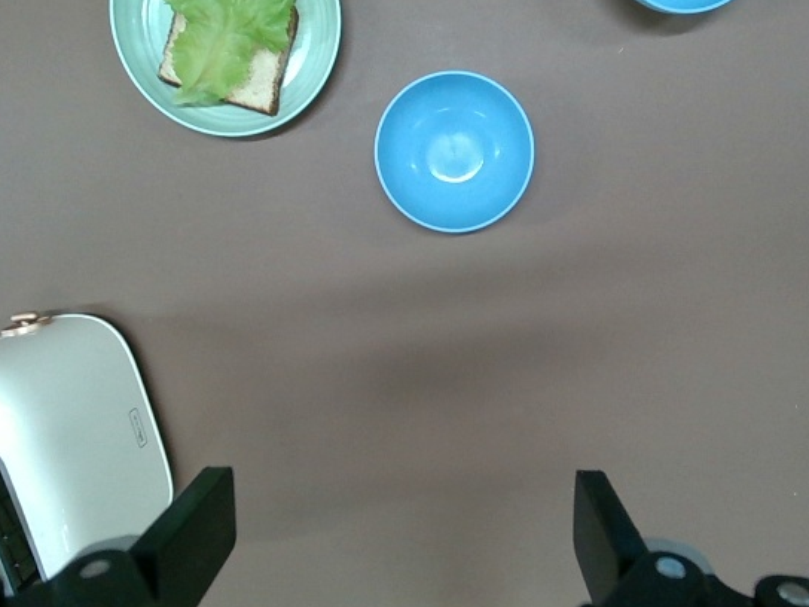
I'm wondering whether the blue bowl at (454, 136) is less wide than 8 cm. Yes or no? No.
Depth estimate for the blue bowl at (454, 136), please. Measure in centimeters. 52.1
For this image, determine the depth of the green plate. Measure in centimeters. 50.5
